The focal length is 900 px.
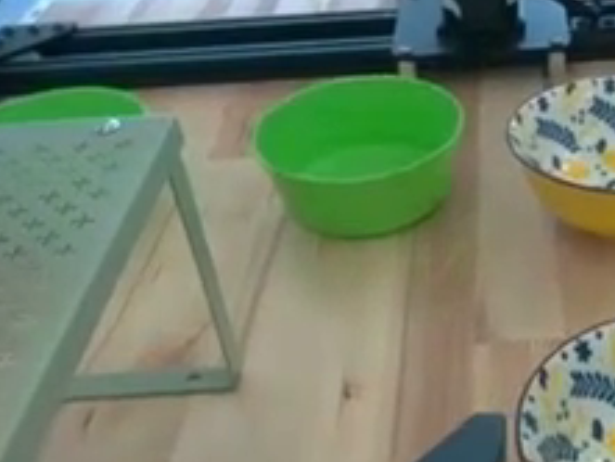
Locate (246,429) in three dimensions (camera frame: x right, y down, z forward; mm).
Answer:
(-26, 89, 412)

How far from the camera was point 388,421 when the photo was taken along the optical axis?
0.397 m

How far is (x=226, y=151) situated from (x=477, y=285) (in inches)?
8.88

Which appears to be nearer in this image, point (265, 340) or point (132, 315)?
point (265, 340)

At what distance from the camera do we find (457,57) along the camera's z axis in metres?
0.641

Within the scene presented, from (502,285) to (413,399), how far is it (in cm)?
8.8

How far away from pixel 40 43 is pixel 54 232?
0.495 m

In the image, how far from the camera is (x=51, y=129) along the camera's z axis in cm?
37.4

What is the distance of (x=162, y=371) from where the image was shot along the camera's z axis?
1.487 ft

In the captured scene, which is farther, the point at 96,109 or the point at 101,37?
the point at 101,37

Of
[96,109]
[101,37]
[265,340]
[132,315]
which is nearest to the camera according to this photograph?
[265,340]

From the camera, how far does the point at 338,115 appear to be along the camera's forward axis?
1.888 feet

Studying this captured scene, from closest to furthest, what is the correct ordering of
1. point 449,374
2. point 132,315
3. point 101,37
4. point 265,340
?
1. point 449,374
2. point 265,340
3. point 132,315
4. point 101,37

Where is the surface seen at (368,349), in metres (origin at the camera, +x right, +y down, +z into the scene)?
(0.030, 0.057, 0.439)

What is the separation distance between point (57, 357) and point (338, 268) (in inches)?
9.73

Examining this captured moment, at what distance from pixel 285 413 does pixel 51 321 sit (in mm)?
163

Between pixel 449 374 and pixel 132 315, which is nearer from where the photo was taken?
pixel 449 374

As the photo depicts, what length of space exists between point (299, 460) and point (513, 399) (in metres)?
0.097

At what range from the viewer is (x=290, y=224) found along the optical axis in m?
0.538

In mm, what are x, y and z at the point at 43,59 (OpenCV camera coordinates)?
(-191, -127, 756)

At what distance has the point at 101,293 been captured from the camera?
294 mm

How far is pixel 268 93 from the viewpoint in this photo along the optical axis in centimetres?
68.2

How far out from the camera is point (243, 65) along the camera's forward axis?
0.698 metres
